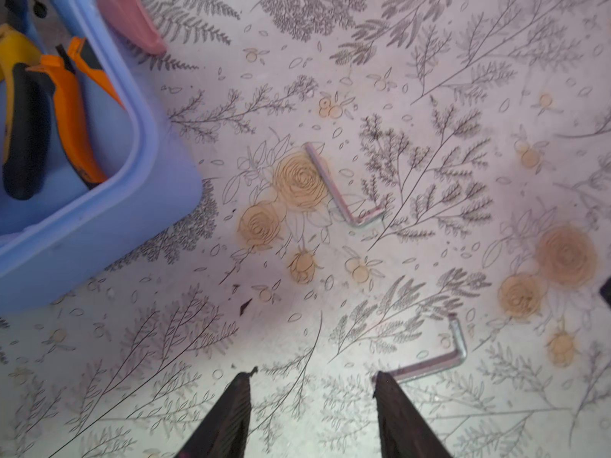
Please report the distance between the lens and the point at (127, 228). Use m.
0.143 m.
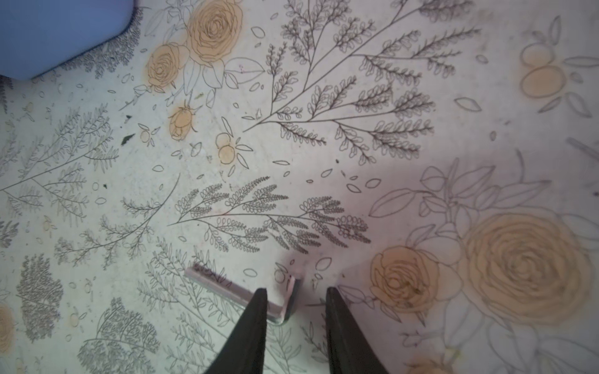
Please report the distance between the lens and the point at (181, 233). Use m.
0.125 m.
